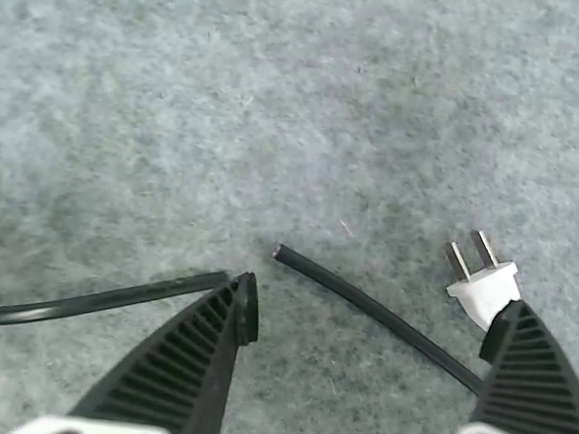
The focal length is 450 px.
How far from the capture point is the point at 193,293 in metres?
0.15

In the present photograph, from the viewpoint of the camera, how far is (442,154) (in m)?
0.17

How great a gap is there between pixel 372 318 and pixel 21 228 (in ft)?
0.39

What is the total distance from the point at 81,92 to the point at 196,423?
0.393ft

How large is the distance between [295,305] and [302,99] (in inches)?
3.00

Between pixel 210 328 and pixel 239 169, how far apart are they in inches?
2.70

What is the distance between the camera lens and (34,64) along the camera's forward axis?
0.498 feet

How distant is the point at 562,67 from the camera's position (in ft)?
0.64

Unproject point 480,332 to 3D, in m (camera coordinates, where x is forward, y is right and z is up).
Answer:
(0.166, 0.071, -0.043)

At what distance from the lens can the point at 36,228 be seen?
5.61 inches

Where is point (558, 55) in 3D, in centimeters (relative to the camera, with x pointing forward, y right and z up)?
(19.6, 11.9, 7.1)

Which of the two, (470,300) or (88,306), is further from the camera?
(470,300)

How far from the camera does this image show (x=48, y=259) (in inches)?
5.58

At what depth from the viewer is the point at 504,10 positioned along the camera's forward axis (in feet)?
0.64

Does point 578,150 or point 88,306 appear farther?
point 578,150

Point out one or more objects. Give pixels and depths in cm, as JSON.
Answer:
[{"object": "plug", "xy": [482, 273], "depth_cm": 16.3}]

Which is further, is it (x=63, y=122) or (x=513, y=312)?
(x=63, y=122)

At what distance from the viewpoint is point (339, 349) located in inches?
6.07
